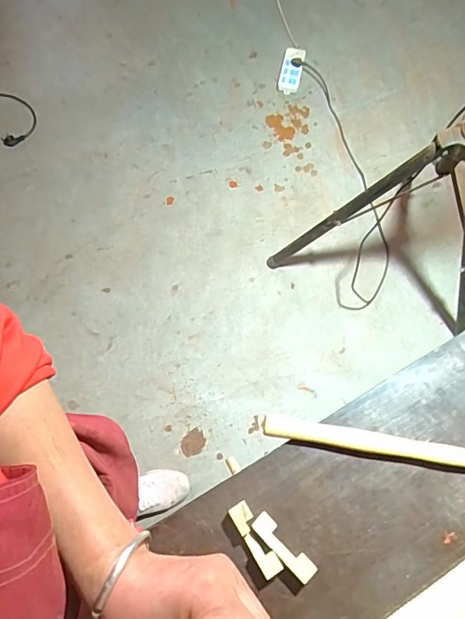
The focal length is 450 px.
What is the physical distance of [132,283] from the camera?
1408mm

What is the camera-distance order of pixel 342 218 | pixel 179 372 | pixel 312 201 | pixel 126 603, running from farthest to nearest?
pixel 312 201 → pixel 179 372 → pixel 342 218 → pixel 126 603

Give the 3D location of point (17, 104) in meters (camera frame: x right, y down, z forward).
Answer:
(-0.749, -0.716, 1.570)

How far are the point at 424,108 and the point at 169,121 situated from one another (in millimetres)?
919

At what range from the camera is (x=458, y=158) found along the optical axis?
947 millimetres

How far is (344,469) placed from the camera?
54.0cm

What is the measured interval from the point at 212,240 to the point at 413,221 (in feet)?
2.212

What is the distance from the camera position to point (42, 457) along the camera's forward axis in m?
0.327

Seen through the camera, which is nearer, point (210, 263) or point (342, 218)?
point (342, 218)

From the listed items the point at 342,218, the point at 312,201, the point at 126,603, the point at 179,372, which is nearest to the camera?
the point at 126,603

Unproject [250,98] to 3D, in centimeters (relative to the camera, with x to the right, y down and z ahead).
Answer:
(6.6, -76.5, 163.1)

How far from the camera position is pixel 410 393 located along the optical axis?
56.9 cm

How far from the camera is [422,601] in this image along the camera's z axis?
1.623 feet

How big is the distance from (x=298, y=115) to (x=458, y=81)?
609 millimetres

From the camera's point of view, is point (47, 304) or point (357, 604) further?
point (47, 304)

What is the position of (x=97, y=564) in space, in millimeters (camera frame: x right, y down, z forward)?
(-92, 174, 307)

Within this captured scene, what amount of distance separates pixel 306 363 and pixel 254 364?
15.4cm

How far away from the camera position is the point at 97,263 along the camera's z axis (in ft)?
4.702

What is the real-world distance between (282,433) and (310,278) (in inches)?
37.90

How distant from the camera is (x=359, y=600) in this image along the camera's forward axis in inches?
19.56

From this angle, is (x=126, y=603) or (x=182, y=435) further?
(x=182, y=435)

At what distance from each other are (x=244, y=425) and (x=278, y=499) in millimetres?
775

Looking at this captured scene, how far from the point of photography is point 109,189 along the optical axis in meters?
1.516
